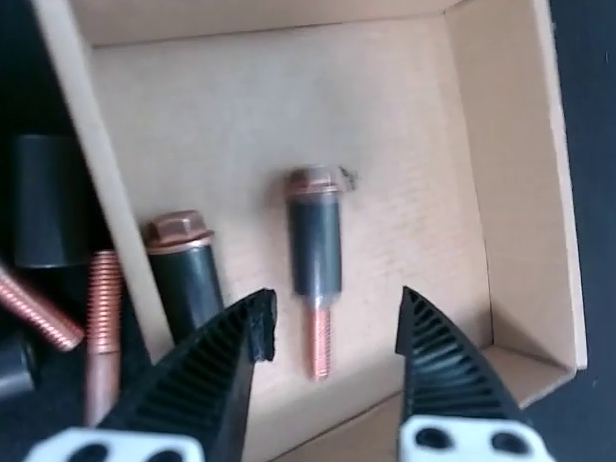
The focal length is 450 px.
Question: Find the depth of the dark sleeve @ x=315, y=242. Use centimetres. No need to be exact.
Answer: About 15 centimeters from the camera.

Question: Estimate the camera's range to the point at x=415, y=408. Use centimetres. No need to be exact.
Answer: About 9 centimeters.

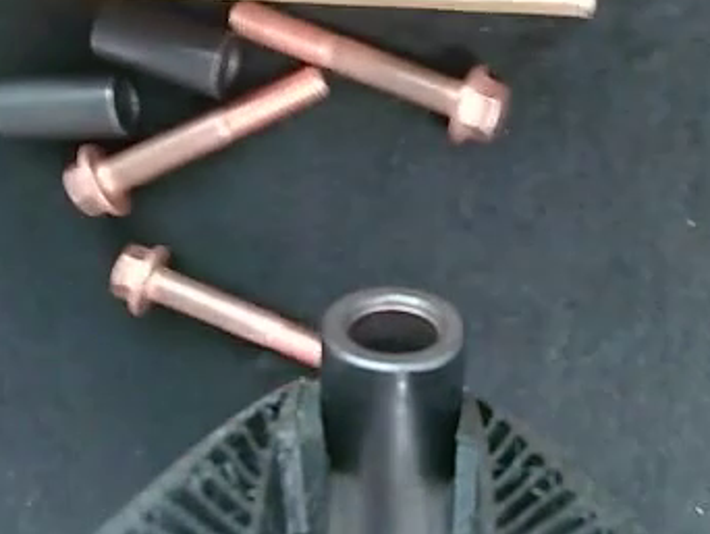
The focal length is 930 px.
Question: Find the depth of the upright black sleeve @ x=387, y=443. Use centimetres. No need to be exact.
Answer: About 12 centimeters from the camera.

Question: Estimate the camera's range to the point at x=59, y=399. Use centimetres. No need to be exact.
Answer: About 30 centimeters.

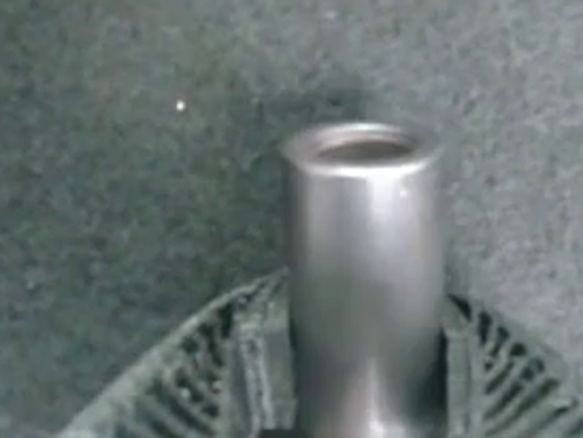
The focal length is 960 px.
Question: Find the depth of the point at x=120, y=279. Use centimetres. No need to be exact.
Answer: About 13 centimeters from the camera.

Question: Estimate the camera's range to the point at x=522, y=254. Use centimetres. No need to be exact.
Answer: About 13 centimeters.

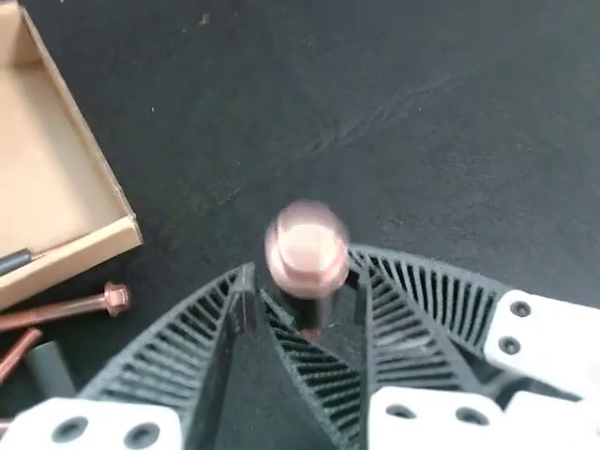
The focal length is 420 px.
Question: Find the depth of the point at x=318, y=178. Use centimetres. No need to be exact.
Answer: About 27 centimeters from the camera.

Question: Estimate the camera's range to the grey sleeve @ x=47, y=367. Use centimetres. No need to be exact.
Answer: About 21 centimeters.

